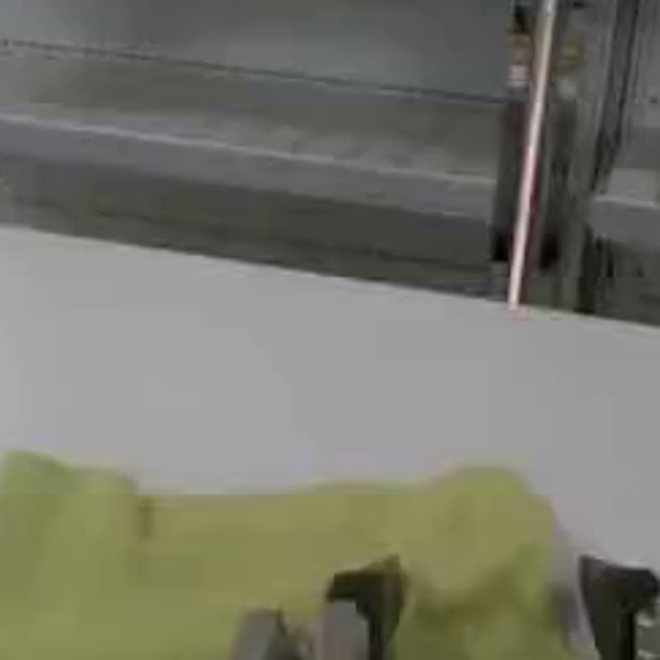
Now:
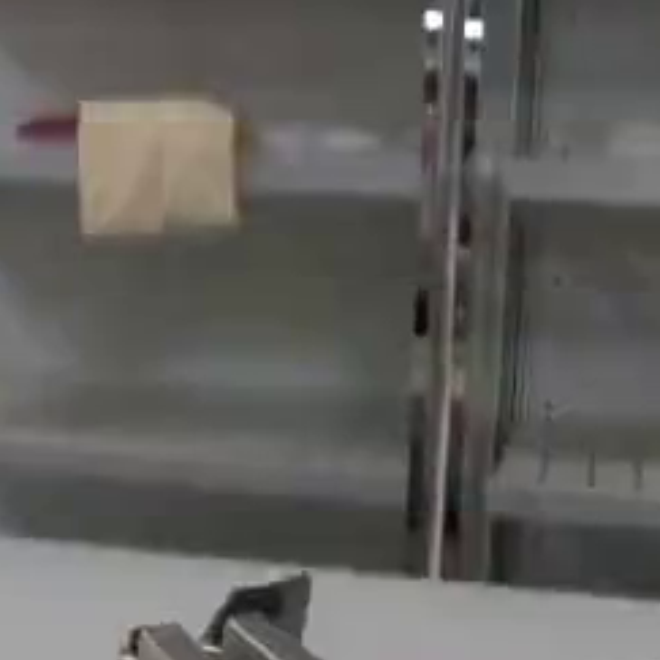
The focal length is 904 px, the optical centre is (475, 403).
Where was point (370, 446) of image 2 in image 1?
[454, 152]
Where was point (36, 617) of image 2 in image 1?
out of view
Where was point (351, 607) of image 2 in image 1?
[428, 342]
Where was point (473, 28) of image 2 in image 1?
out of view
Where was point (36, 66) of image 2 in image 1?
out of view
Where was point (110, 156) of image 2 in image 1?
out of view
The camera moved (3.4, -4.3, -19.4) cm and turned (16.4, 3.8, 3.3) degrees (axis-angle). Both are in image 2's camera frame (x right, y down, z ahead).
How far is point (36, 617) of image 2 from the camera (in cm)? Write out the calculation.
Match in image 1: out of view, so can't triangulate
Depth: about 52.0 cm
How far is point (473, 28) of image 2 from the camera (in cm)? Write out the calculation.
Match in image 1: out of view, so can't triangulate
Depth: about 88.1 cm
